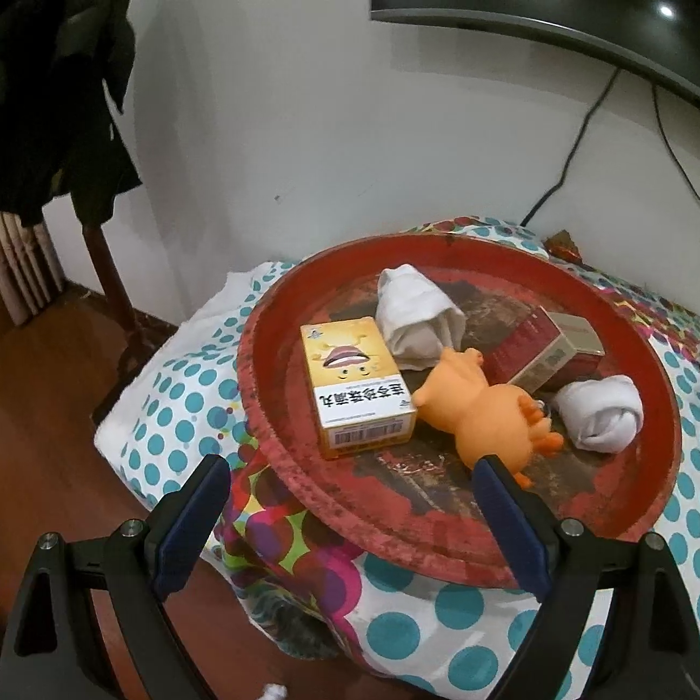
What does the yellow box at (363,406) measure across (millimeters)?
~51 mm
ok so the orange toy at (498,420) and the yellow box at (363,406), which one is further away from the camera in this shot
the yellow box
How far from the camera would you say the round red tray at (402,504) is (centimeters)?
~16.3 cm
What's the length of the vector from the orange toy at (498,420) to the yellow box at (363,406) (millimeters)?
~69 mm
